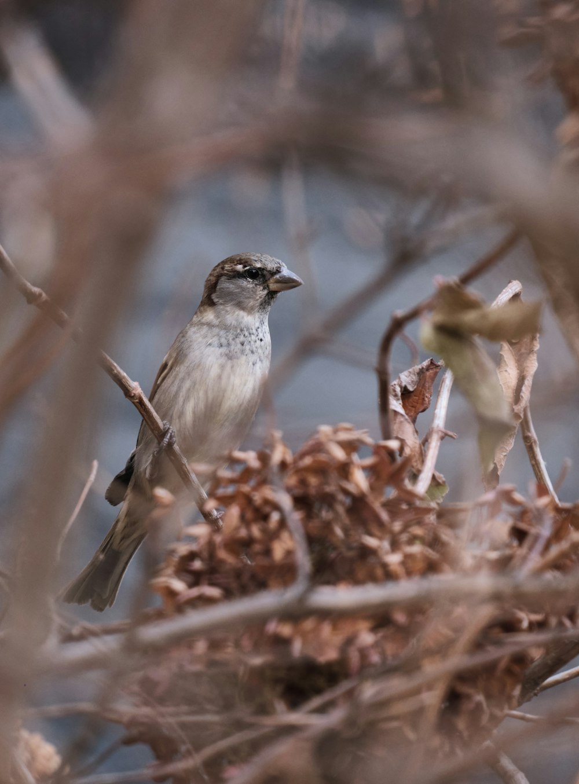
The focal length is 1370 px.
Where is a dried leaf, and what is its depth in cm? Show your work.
Position in the image: (474, 385)
Opposite edges: (428, 322), (501, 440)
Size in pixels = sqrt((501 - 428)^2 + (440 - 322)^2) = 139 px
True size: about 4.9 cm
Distance from the camera = focal length * true size / size in pixels = 1370 * 4.9 / 139 = 48.3 cm
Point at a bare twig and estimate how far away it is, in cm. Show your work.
Position in the image: (417, 312)
Opposite edges: (381, 429), (514, 229)
Size in pixels = sqrt((514 - 381)^2 + (429 - 229)^2) = 240 px
True size: about 8.4 cm
Distance from the camera = focal length * true size / size in pixels = 1370 * 8.4 / 240 = 48.0 cm
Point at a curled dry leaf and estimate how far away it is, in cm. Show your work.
Position in the image: (513, 393)
Opposite edges: (494, 485), (527, 334)
Size in pixels = sqrt((527 - 494)^2 + (485 - 334)^2) = 155 px
True size: about 6.3 cm
Distance from the camera = focal length * true size / size in pixels = 1370 * 6.3 / 155 = 55.7 cm
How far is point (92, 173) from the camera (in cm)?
36.9
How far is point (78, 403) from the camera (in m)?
0.36
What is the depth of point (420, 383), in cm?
56.1
